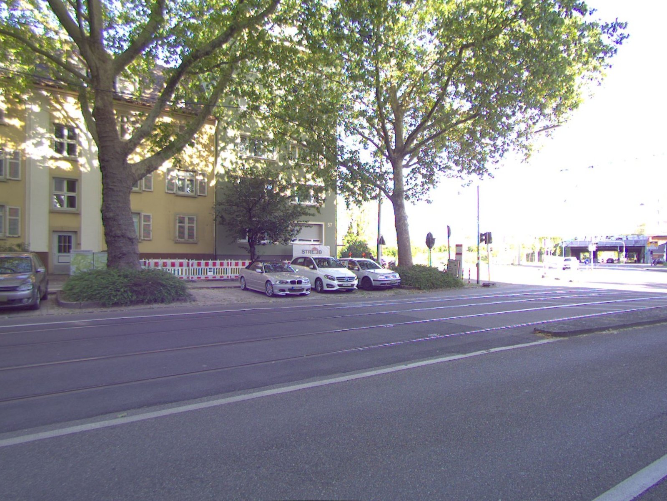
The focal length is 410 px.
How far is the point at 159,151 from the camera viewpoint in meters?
15.6

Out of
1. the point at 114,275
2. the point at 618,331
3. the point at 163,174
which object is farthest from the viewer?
the point at 163,174

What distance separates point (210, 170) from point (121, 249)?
1487 cm

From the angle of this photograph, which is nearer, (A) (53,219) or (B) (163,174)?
(A) (53,219)

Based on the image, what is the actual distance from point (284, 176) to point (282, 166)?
0.67 m

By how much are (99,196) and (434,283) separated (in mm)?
15094

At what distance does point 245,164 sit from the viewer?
93.9 ft

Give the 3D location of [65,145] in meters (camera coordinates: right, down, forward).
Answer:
(-16.88, -6.35, 25.24)

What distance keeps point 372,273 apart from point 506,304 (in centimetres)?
755

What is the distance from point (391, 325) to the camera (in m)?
8.29

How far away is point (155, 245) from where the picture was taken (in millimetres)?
25580

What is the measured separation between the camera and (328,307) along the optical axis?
11158 mm

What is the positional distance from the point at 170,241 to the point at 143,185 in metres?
3.75

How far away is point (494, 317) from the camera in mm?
9576

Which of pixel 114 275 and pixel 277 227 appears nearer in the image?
pixel 114 275

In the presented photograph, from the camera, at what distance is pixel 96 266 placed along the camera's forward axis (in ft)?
51.3

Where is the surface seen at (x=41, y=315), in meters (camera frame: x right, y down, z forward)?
(-6.86, 1.47, 9.37)

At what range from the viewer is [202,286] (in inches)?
709

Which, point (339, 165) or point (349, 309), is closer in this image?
point (349, 309)

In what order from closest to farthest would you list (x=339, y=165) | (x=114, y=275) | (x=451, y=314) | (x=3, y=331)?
1. (x=3, y=331)
2. (x=451, y=314)
3. (x=114, y=275)
4. (x=339, y=165)

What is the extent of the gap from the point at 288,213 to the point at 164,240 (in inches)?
319

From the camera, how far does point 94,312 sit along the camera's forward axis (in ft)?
32.6

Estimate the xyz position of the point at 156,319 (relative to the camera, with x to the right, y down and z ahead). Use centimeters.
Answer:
(-384, 143, 874)
